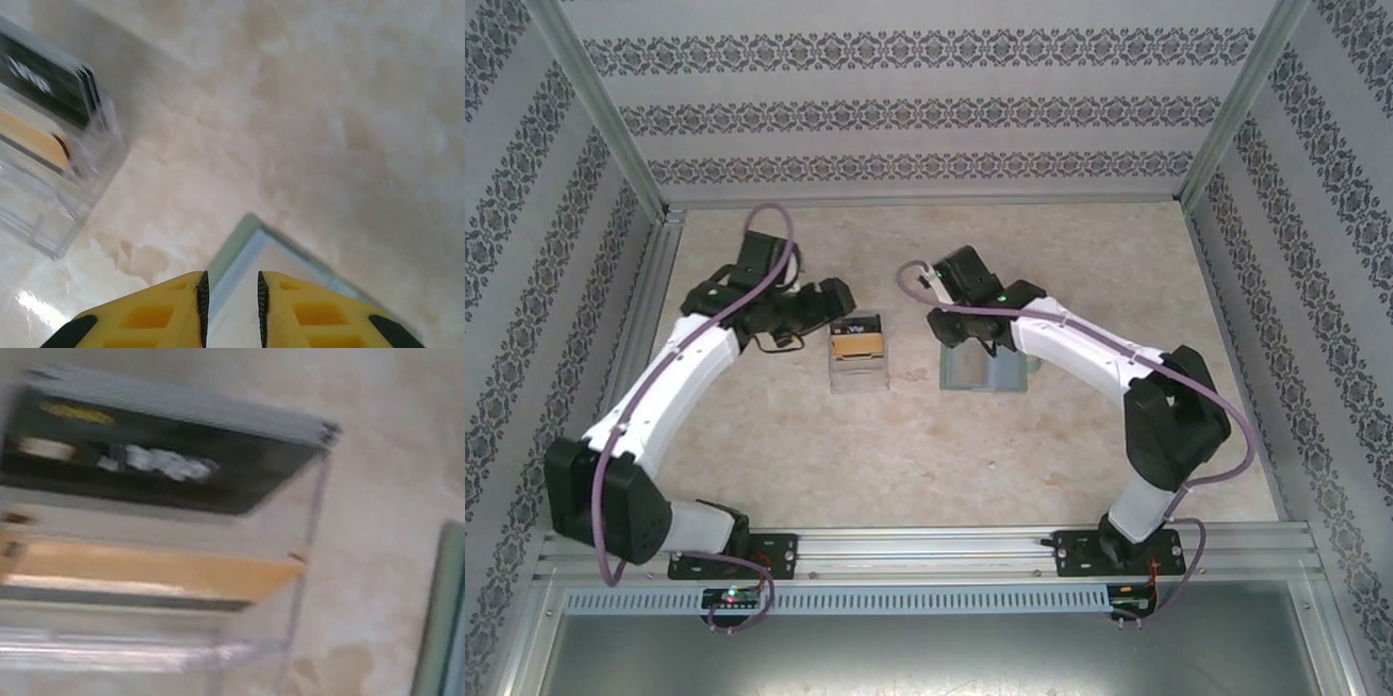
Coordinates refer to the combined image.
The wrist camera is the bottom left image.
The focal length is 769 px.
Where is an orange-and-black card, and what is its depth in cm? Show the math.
Location: (151, 461)
Opposite edges: (4, 429), (291, 477)
Size in pixels = sqrt((291 - 4)**2 + (477 - 429)**2) = 291 px
Real size ~ 8.6 cm
Depth = focal length * real size / size in pixels = 769 * 8.6 / 291 = 22.7 cm
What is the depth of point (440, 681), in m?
0.34
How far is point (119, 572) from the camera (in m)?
0.22
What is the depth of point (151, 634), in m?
0.28
